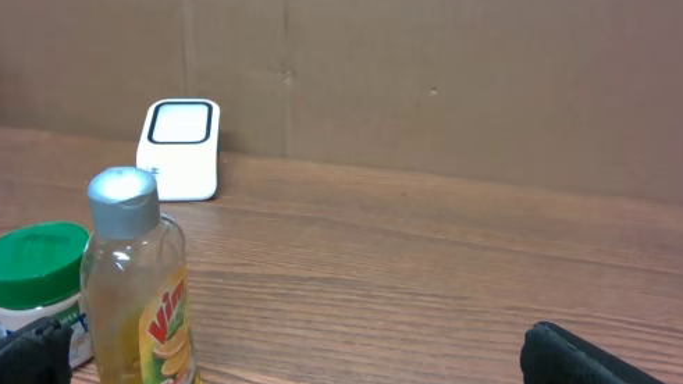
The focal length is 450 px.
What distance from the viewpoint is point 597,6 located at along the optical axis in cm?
51.5

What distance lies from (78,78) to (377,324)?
0.587 meters

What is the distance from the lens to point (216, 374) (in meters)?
0.307

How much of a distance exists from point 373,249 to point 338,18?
295mm

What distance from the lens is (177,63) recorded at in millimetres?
616

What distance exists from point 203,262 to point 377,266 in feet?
0.536

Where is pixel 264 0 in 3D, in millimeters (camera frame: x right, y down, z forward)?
(-98, -245, 563)

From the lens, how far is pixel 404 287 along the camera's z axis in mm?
408

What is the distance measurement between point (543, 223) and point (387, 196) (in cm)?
17.7

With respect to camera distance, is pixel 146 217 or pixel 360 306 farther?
pixel 360 306

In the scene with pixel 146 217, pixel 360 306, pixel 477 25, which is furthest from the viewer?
pixel 477 25

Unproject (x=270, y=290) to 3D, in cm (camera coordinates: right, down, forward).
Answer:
(-6.2, 8.5, 39.0)

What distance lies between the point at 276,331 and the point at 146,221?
173 millimetres

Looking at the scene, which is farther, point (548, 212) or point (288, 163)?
point (288, 163)

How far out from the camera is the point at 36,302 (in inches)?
10.20

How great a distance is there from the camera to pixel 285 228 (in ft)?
1.573

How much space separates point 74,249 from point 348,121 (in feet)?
1.323

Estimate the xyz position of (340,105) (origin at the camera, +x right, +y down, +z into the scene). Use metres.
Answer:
(-0.003, -0.117, 0.608)

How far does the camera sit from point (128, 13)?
595 millimetres

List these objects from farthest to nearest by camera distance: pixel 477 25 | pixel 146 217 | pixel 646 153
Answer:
pixel 646 153
pixel 477 25
pixel 146 217

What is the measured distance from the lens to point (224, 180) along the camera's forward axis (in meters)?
0.572

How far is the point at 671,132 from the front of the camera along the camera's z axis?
1.846 ft
